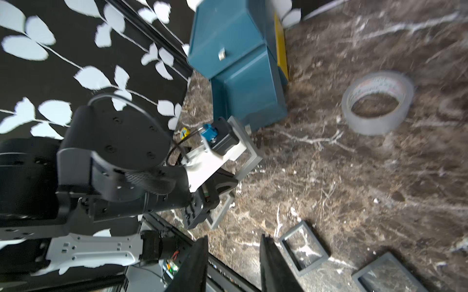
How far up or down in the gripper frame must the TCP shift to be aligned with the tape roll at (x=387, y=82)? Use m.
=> up by 0.058 m
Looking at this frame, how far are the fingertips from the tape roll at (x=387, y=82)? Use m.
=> 0.386 m
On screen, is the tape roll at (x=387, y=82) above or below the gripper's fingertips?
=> above
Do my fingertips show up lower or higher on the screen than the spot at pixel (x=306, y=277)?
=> higher
